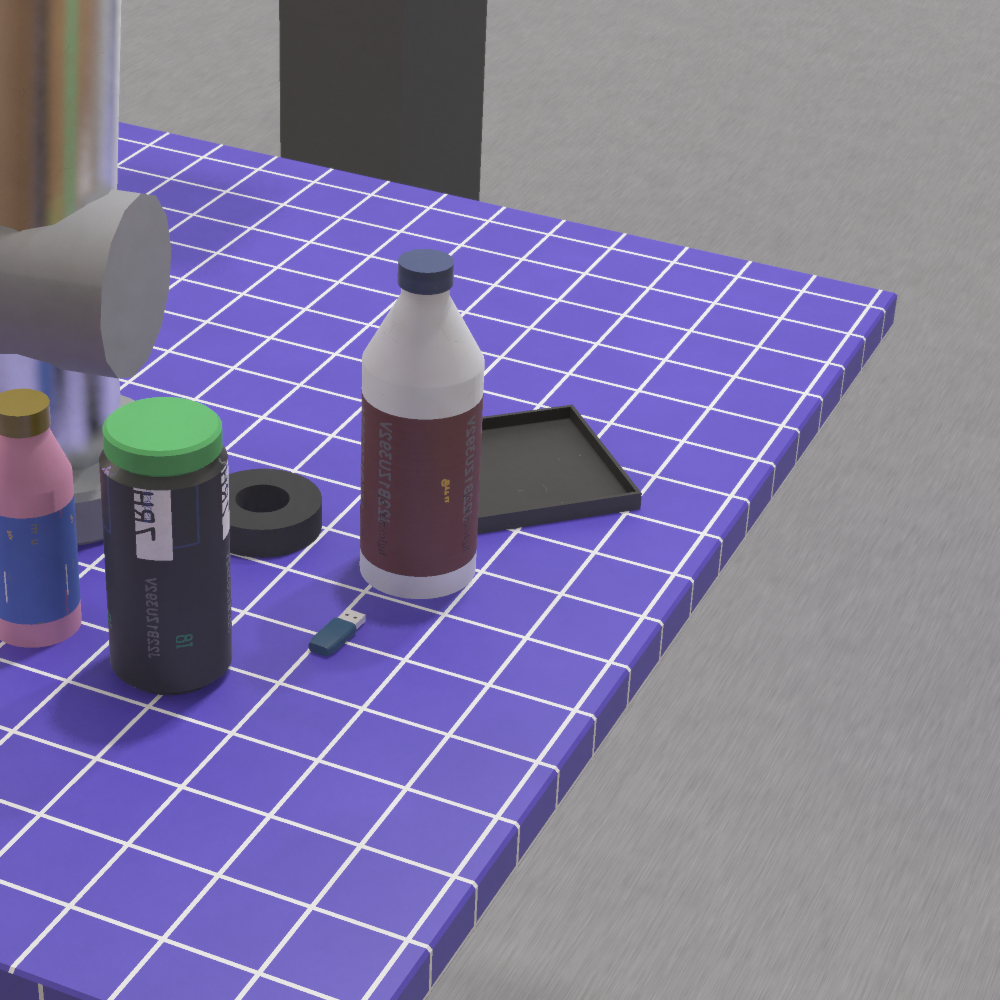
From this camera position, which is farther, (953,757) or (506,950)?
(953,757)

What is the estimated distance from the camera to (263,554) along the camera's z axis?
4.359 ft

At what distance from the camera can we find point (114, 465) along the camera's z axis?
115.0 cm

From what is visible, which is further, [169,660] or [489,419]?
[489,419]

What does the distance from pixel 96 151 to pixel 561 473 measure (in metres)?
0.350

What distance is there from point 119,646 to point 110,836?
0.408ft

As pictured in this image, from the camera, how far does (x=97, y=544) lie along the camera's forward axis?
4.379 feet

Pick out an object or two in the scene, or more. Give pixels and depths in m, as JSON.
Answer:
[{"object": "jar", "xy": [166, 545], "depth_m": 1.157}, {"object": "bottle", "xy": [35, 527], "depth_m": 1.205}]

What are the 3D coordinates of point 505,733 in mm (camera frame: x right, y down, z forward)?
(3, 121, 1195)

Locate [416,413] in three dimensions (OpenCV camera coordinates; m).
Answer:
(-0.045, -0.047, 1.238)

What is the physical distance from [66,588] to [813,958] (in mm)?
1377

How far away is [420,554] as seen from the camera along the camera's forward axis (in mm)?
1284

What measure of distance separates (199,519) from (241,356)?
40.1 centimetres

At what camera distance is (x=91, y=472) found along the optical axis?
133.6 cm

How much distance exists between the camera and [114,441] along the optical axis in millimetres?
1141

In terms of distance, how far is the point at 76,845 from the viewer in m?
1.104

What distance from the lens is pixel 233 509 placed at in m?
1.338

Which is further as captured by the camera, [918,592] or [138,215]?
[918,592]
